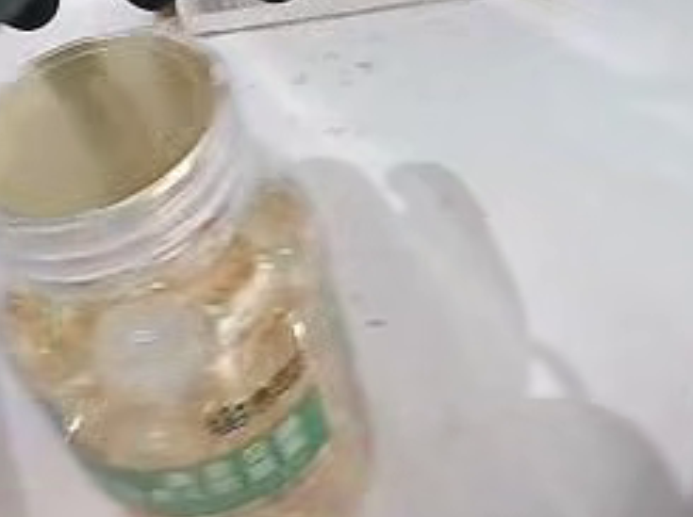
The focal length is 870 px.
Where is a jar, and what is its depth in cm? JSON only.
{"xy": [171, 326], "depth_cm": 12.3}
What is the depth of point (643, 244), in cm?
20.4
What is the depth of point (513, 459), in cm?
17.5
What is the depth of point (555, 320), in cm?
19.5
